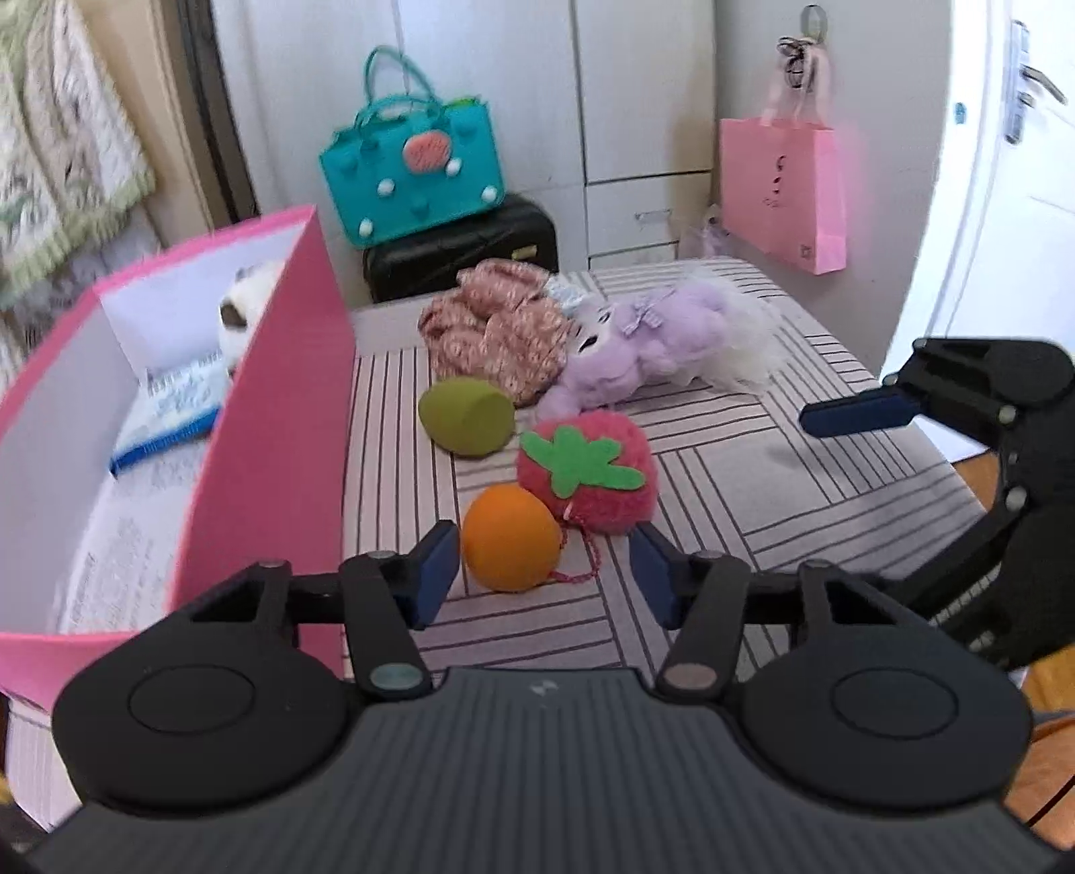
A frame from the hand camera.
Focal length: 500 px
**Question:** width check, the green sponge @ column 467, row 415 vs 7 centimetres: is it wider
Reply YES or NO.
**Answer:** NO

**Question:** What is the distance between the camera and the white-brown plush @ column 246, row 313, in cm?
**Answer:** The camera is 24.6 centimetres from the white-brown plush @ column 246, row 313.

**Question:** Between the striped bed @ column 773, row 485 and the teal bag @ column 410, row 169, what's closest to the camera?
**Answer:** It looks like the striped bed is nearer.

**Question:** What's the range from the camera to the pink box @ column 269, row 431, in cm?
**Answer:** Roughly 16.5 centimetres.

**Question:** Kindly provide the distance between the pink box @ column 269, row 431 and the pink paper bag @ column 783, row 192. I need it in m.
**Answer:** About 0.903 metres apart.

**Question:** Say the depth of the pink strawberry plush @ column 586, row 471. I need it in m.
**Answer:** Maybe 0.209 metres.

